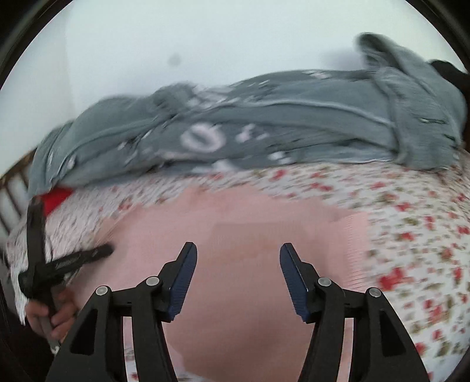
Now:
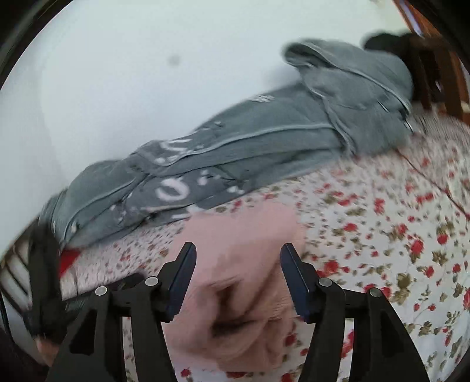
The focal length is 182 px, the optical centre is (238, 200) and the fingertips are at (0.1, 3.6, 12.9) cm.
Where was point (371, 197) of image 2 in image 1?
[423, 211]
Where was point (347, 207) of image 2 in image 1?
[403, 213]
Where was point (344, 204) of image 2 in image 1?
[400, 209]
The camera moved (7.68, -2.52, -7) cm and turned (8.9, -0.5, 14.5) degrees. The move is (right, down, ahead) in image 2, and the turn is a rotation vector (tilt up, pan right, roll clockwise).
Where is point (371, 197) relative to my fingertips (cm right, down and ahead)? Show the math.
Match in image 1: (423, 211)
Lens distortion: too large to triangulate
Depth ≈ 24.5 cm
Right of the camera ≈ 22.4 cm
Down from the camera ≈ -0.6 cm
Offset = (right, down, depth) - fingertips = (22.4, -0.6, 24.5) - (0.1, 3.6, 12.9) = (22.3, -4.2, 11.6) cm
Is that point where the fingertips would close? no
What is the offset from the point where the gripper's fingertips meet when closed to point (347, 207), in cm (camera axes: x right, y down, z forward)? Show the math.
Match in image 1: (403, 213)
Lens distortion: too large to triangulate
Depth ≈ 25.7 cm
Right of the camera ≈ 17.6 cm
Down from the camera ≈ 1.1 cm
Offset = (right, down, depth) - fingertips = (17.6, 1.1, 25.7) - (0.1, 3.6, 12.9) = (17.5, -2.5, 12.8) cm
Is that point where the fingertips would close? no
